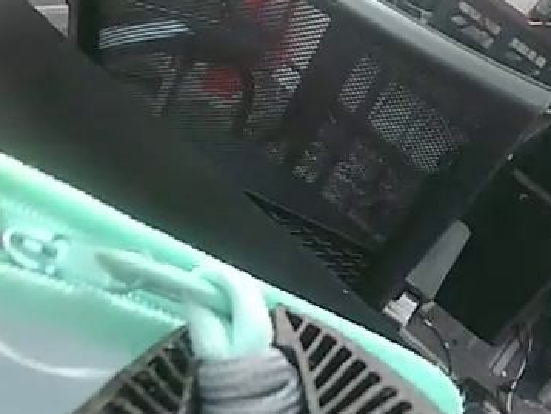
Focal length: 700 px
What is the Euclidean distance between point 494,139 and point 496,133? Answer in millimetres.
6mm.
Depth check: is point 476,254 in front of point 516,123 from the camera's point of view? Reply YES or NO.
NO.
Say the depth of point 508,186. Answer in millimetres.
1610mm.
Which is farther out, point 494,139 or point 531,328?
Point 531,328.
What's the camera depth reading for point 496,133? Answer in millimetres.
557mm.
